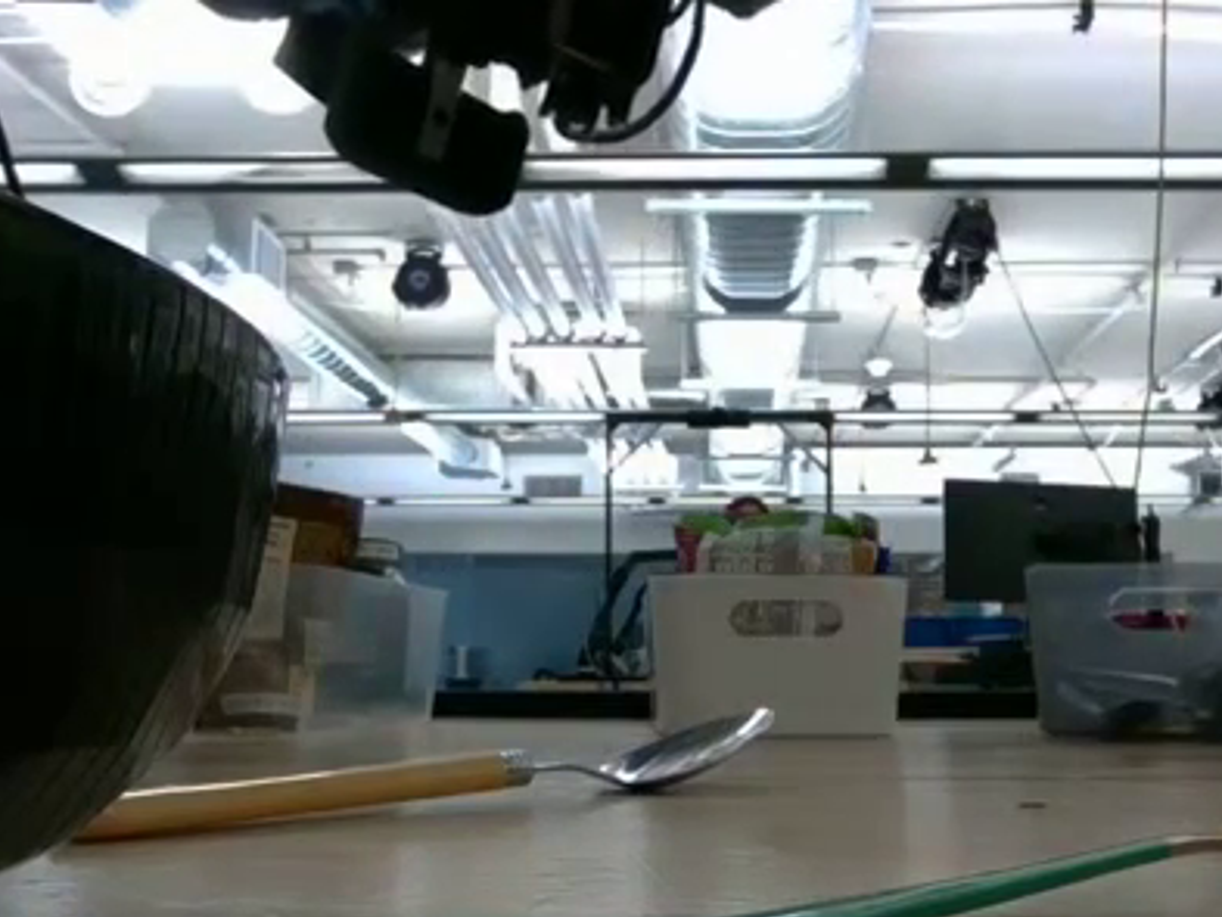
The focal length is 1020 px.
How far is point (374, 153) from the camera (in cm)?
31.8
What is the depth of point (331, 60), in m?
0.422
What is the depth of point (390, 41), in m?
0.396
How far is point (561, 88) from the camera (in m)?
0.381
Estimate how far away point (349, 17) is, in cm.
39.0
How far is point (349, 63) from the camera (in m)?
0.313
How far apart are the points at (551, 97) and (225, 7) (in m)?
0.166
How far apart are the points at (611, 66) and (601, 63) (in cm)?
0.5
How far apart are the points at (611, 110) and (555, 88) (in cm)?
2.3
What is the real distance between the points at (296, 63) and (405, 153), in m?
0.138
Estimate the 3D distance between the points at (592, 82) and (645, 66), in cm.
2.2
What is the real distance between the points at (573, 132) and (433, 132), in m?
0.079
